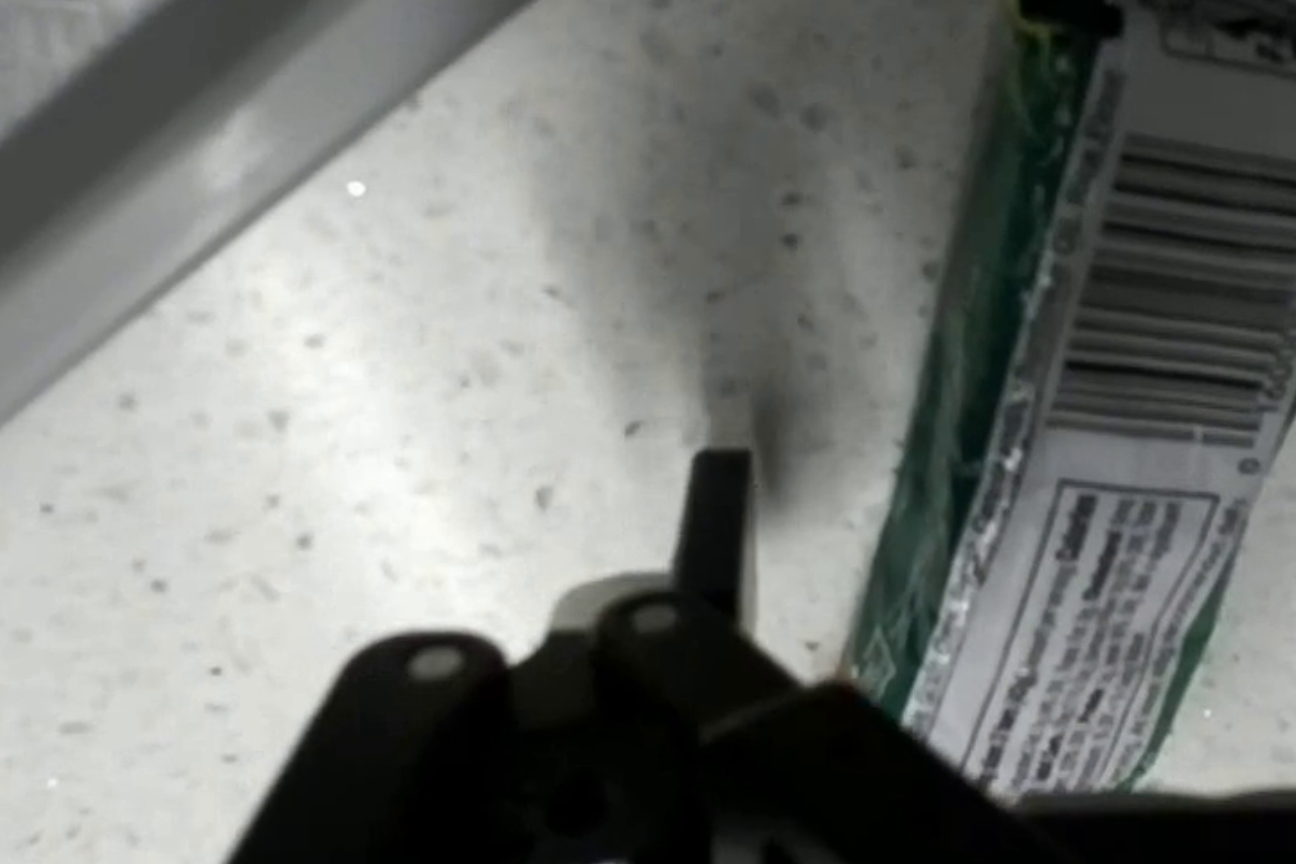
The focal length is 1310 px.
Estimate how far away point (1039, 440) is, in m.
0.14
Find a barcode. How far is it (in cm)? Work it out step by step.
Pixel: (1217, 216)
Edges: (1165, 435), (1239, 151)
Apparent size = √((1239 − 1165)² + (435 − 151)²) = 293 px
Actual size ≈ 3.1 cm
Distance = focal length × actual size / apparent size = 1310 × 3.1 / 293 = 13.9 cm
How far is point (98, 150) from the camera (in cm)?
13.1
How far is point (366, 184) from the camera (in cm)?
14.5
